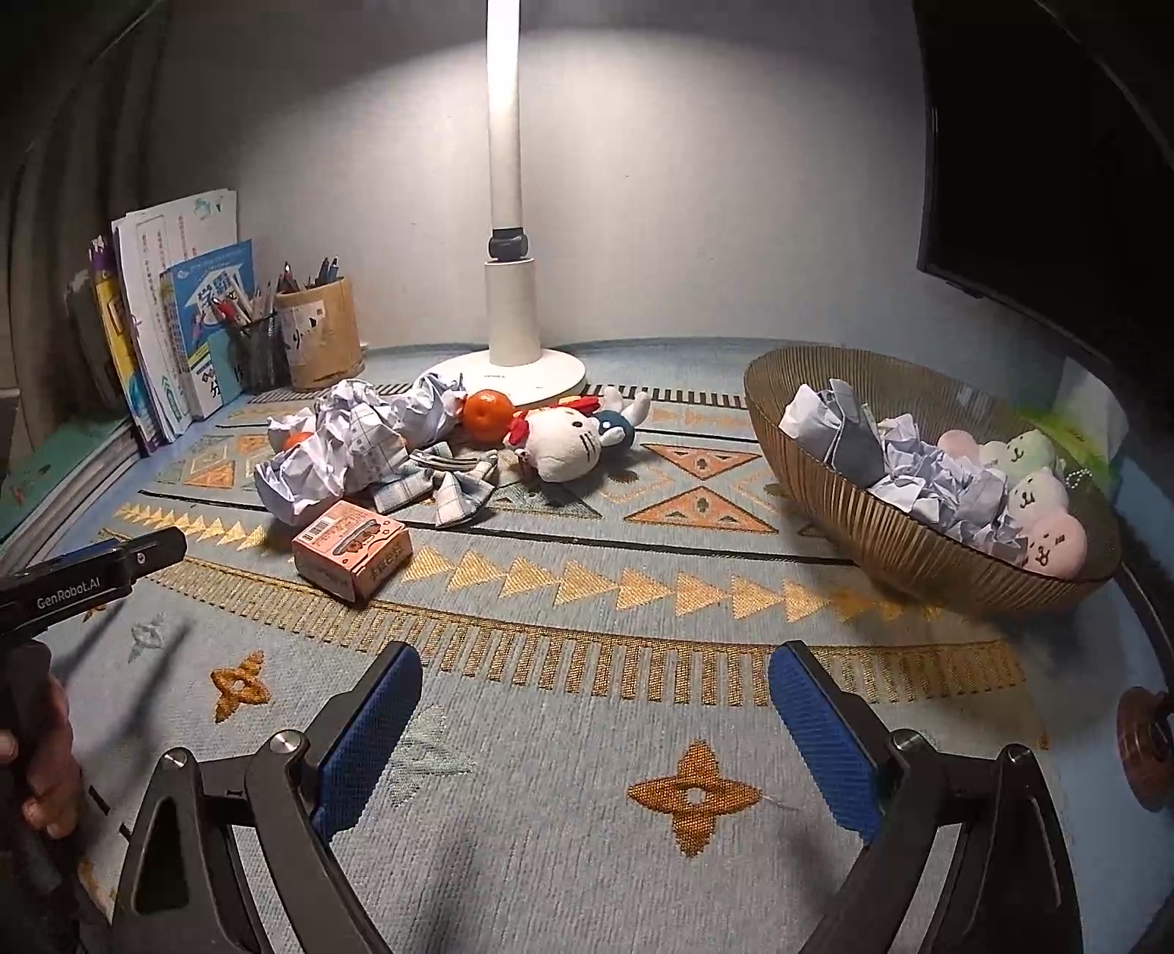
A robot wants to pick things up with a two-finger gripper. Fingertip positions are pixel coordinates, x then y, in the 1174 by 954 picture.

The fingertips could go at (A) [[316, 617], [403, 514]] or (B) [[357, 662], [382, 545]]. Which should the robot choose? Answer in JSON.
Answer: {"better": "A", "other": "finger_hits_object"}

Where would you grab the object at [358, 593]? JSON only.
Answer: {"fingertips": [[285, 604], [399, 509]]}

